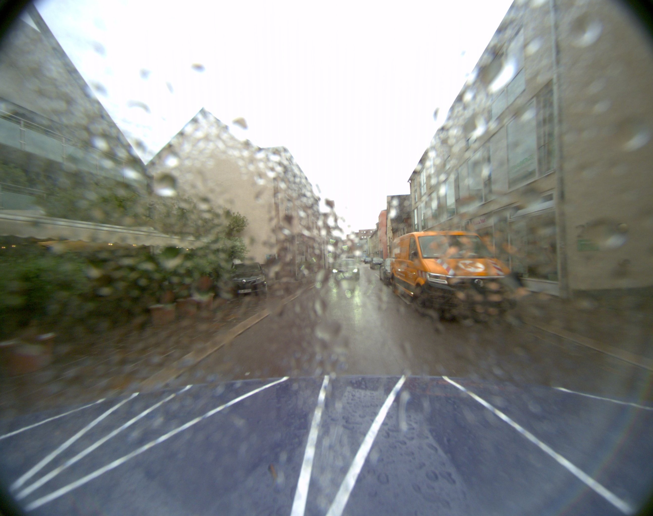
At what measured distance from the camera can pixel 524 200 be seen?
783 centimetres

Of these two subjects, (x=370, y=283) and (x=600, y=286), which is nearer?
(x=600, y=286)

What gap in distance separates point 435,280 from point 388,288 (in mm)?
6818

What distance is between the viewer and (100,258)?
8.46 m

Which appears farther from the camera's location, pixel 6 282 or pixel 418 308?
pixel 418 308

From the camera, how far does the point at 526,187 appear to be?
25.2 ft

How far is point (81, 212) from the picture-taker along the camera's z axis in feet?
29.3

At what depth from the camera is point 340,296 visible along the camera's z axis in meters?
9.72

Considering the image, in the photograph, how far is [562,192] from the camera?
6.24 metres

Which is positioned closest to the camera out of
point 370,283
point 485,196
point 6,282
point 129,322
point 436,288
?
point 6,282

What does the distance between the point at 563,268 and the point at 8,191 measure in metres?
19.4

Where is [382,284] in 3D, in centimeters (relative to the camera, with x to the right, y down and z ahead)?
(324, 141, 1354)

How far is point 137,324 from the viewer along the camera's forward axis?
6282 millimetres

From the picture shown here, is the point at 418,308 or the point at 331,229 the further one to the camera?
the point at 331,229

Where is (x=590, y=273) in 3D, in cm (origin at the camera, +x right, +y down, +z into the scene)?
(697, 33, 608)

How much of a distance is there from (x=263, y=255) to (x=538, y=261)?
1257cm

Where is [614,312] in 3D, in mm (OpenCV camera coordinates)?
(7384, 1343, 5911)

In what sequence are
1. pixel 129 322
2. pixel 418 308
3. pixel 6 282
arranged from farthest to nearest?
pixel 129 322 > pixel 418 308 > pixel 6 282

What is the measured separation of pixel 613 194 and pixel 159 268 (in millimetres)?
11481

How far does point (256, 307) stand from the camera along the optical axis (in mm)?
7784

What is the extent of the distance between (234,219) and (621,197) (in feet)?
47.6

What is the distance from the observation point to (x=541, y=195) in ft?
23.1

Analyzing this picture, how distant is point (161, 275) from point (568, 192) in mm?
10540
